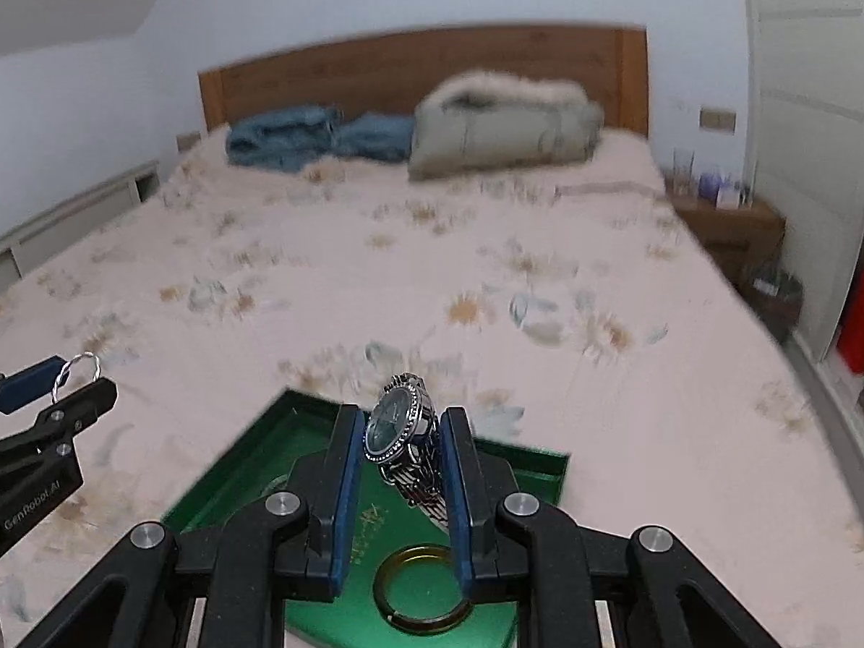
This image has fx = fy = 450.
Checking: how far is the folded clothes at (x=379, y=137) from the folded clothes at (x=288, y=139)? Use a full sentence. The actual distance between the folded clothes at (x=379, y=137) and the folded clothes at (x=288, y=139) is close to 31.9cm.
